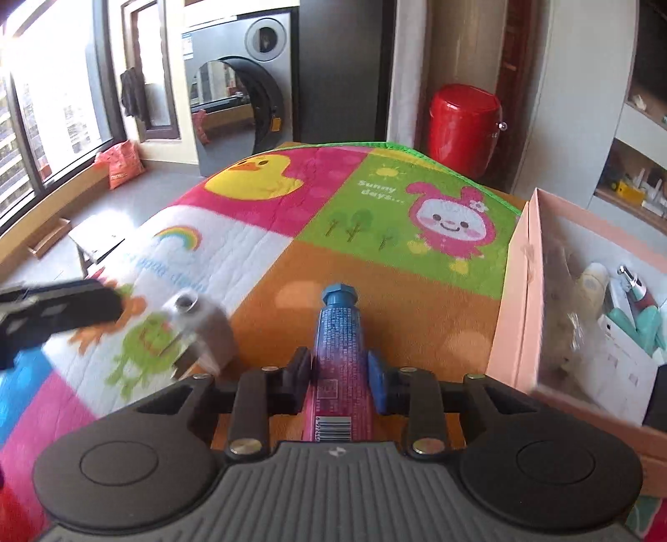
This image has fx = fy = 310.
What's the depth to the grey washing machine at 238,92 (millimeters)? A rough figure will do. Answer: 1037mm
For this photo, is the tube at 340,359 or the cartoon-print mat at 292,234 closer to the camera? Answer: the tube
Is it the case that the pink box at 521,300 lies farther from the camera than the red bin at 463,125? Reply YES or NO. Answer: NO
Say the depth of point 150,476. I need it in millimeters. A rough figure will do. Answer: 41mm
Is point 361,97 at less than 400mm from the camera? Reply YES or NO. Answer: NO
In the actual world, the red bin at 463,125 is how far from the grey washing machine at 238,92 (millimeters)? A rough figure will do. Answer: 864mm
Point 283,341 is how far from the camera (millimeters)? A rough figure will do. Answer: 189mm
